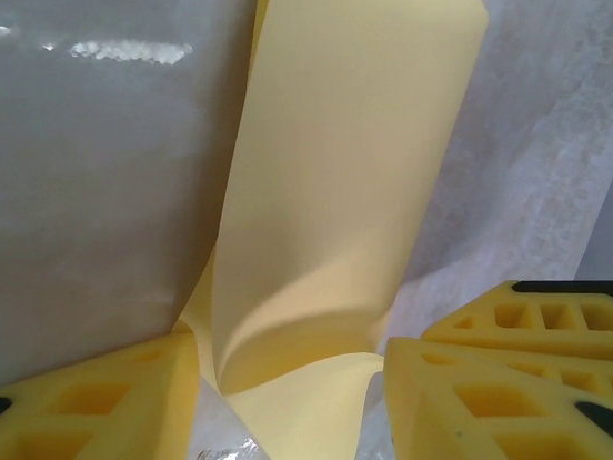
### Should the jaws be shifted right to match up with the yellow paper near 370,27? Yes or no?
yes

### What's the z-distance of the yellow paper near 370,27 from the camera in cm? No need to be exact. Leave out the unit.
10

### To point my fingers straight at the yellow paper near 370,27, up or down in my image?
up

